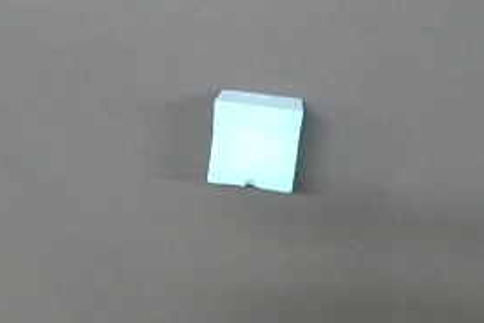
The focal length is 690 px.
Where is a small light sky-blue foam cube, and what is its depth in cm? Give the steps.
Pixel: (256, 139)
Edge pixels: (249, 184), (260, 94)
Size in the image = sqrt((260 - 249)^2 + (184 - 94)^2) = 91 px
True size ≈ 6.6 cm
Distance = focal length * true size / size in the image = 690 * 6.6 / 91 = 50.0 cm
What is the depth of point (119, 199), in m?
0.552
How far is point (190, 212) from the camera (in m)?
0.552
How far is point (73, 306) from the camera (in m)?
0.578
